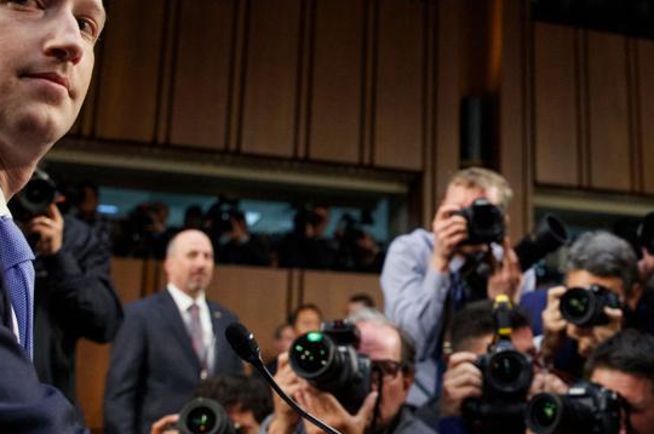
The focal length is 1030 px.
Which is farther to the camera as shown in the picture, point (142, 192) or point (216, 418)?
point (142, 192)

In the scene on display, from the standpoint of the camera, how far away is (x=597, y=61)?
582cm

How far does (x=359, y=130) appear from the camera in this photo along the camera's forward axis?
5391 millimetres

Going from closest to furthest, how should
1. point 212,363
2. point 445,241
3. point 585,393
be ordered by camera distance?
point 585,393 < point 445,241 < point 212,363

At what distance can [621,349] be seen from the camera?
216 centimetres

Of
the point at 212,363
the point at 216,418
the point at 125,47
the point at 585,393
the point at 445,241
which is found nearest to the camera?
the point at 585,393

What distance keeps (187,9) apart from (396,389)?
345 cm

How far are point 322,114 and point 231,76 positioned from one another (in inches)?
19.6

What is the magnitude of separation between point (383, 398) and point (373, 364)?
0.08 m

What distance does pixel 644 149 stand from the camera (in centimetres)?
578

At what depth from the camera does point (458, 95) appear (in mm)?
5561

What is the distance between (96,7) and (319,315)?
3.88m

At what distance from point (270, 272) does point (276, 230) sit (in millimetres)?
559

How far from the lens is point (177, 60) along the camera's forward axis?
5.24m

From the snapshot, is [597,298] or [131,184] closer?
[597,298]

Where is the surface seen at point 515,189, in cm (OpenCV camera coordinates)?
(100, -14, 538)

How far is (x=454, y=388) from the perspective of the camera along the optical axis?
2.37 metres

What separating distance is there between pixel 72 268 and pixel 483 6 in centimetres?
353

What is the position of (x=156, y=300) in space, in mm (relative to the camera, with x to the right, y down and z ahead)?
(-621, 305, 3900)

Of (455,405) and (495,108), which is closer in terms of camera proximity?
(455,405)

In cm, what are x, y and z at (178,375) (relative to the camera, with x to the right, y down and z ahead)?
(-52, 56, 374)

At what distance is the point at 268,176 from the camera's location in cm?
545

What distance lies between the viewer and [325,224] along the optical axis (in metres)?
5.53
